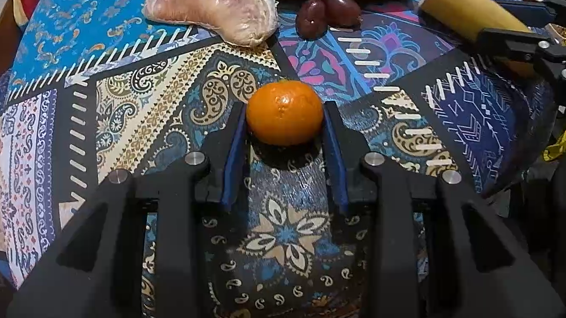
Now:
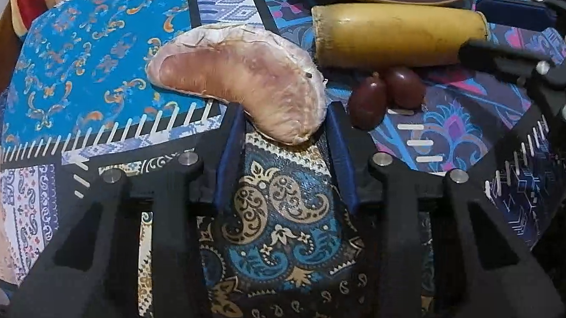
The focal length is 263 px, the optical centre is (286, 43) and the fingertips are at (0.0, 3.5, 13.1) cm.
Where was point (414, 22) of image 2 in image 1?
out of view
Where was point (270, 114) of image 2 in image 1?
[233, 25]
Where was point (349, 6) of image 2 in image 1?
out of view
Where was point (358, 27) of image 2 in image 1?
out of view
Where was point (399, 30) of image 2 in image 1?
out of view
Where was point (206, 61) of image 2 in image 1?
out of view
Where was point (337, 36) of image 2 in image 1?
out of view
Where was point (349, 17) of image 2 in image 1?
out of view
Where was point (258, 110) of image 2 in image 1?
[224, 24]
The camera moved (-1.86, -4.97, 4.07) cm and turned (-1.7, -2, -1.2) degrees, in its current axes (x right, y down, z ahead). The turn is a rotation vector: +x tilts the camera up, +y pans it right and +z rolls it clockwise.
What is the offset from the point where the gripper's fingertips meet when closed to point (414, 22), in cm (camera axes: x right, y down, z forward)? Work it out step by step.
Match in image 1: out of view, so can't triangulate
Depth ≈ 12.3 cm
Right of the camera ≈ 6.6 cm
Down from the camera ≈ -1.1 cm
Offset = (right, down, depth) − fingertips = (6.6, -1.1, 12.3) − (0.0, 3.5, 13.1) = (6.6, -4.6, -0.8) cm
Between the fingers? no
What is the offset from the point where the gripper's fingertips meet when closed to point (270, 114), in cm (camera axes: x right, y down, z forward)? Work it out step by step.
Match in image 1: (233, 25)
Lens distortion: small
With the camera's turn undone = (233, 25) rotated by (1.7, 2, 1.2) degrees = (243, 16)
Disparity in y = 16 − 114 = -98 px
Pixels from centre = 16 − 43 = -27 px
Depth = (focal length × move down − pixels from centre × move ahead) ÷ disparity = (263 × (-4.97) − (-27) × 4.07) ÷ (-98) = (-1307.11 − (-109.89)) ÷ (-98) = -1197.22 ÷ (-98) = 12.2 cm
Right of the camera = (x − centre x) × depth ÷ focal length = (270 − 286) × 12.2 ÷ 263 = -0.7 cm
Down from the camera = (y − centre y) × depth ÷ focal length = (114 − 43) × 12.2 ÷ 263 = 3.3 cm
Offset = (right, down, depth) − fingertips = (-0.7, 3.3, 12.2) − (0.0, 3.5, 13.1) = (-0.7, -0.2, -0.9) cm
Between the fingers? yes
